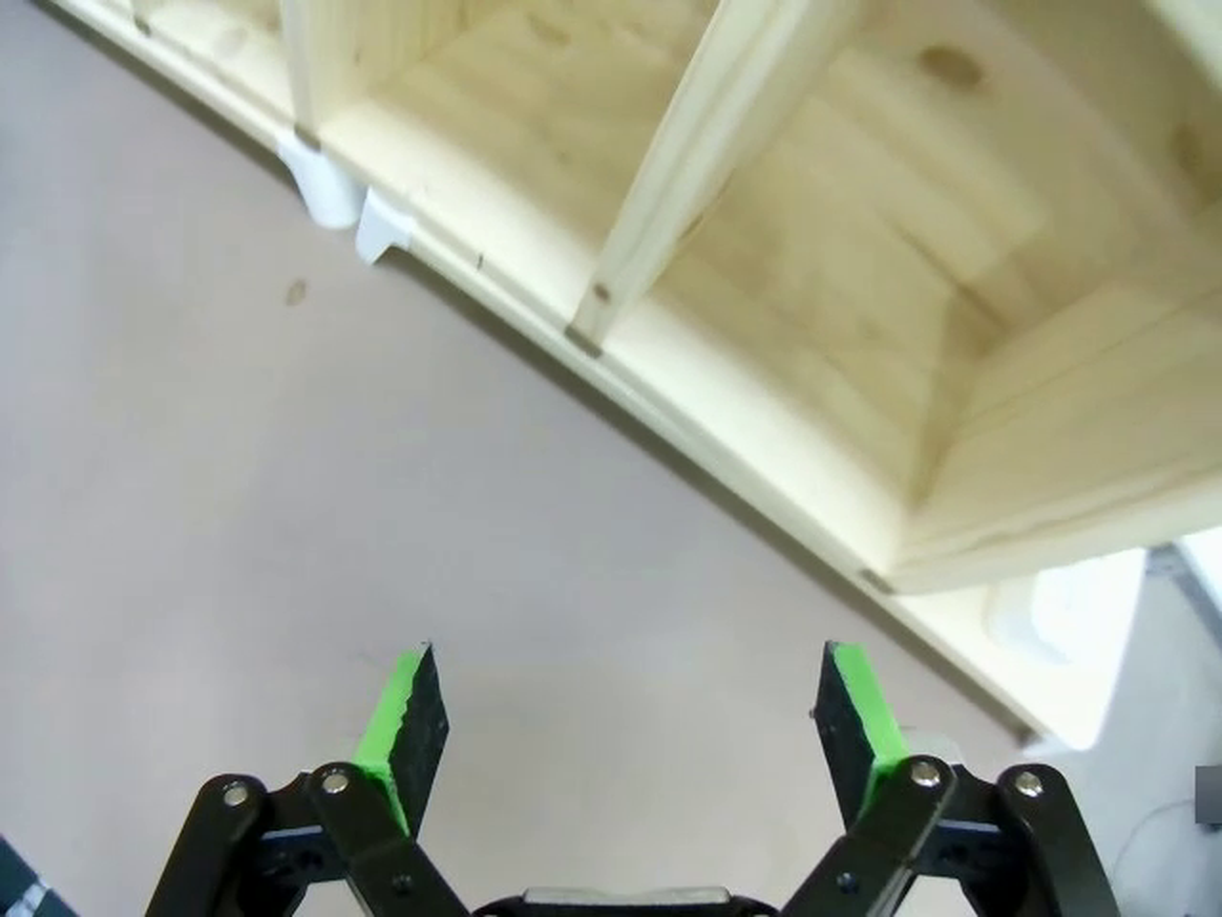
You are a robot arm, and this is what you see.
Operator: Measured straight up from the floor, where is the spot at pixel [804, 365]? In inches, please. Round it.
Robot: 3 inches
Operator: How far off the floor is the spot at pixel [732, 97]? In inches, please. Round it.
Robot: 9 inches
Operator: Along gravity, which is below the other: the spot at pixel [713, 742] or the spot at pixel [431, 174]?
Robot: The spot at pixel [713, 742]
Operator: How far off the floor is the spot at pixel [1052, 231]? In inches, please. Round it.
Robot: 6 inches
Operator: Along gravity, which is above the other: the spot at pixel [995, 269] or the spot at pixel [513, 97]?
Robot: The spot at pixel [995, 269]
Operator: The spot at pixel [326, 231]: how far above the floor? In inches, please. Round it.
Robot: 0 inches
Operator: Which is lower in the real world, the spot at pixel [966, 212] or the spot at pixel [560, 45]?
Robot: The spot at pixel [560, 45]
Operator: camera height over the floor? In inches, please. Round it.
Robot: 14 inches
